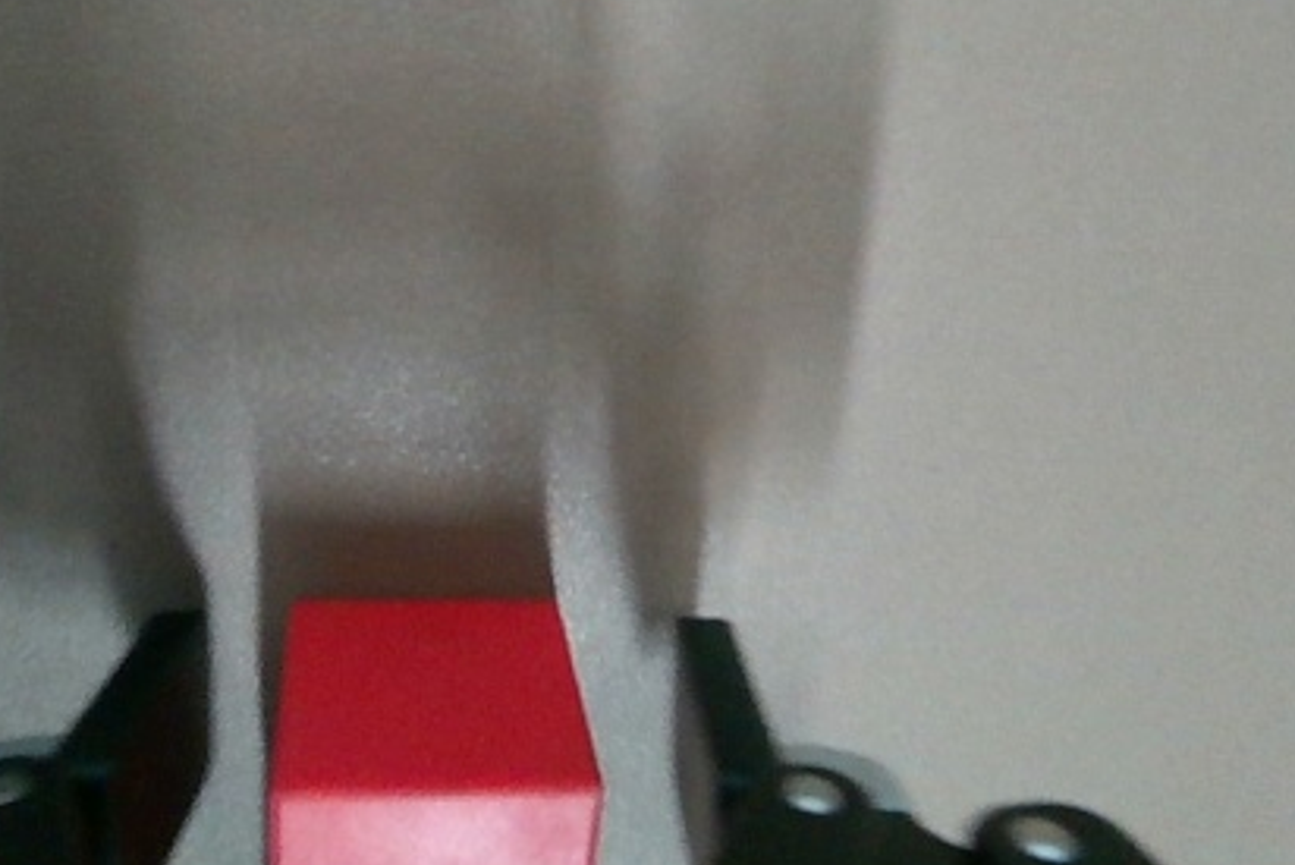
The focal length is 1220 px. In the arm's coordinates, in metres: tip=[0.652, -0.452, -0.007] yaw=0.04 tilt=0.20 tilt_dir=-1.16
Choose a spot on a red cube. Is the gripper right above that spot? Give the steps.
Red cube: pixel (435, 778)
Where the gripper would land: (442, 725)
Error right in the picture ≈ -0.001 m
Error up in the picture ≈ 0.021 m (measured parallel to the ground, though from here the point appears below the landing spot)
Picture right, in the arm's axes = (cos(yaw), sin(yaw)) = (cos(0.04), sin(0.04)) = (0.999, 0.040)
Picture up, in the arm's axes = (-sin(yaw), cos(yaw)) = (-0.040, 0.999)
Move = error right × picture right + error up × picture up = -0.001 × (0.999, 0.040) + 0.021 × (-0.040, 0.999) = (-0.002, 0.021) m
Goal = tip + move = (0.652, -0.452) + (-0.002, 0.021) = (0.650, -0.431) m
Distance to move = √((-0.002)² + 0.021²) = 0.021 m
Lined up (within 0.02 m)? 0.021 ≥ 0.02, so no
